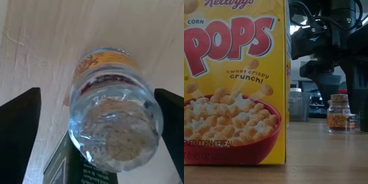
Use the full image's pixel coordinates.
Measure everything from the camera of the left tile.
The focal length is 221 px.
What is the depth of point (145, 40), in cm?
12.8
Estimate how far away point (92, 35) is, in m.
0.128
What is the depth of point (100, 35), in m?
0.128
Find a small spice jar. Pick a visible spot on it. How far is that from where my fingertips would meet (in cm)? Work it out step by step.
Where the fingertips would meet: at (100, 98), depth ~ 10.9 cm
Small spice jar: at (114, 112), depth ~ 8.0 cm
Forward = object depth - fingertip depth = 8.0 - 10.9 = -2.9 cm
Right of the fingertips ~ 0.2 cm
Down from the fingertips ~ 0.0 cm
Total distance = sqrt(forward**2 + right**2 + down**2) = sqrt((-2.9)**2 + 0.2**2 + 0.0**2) = 2.9 cm
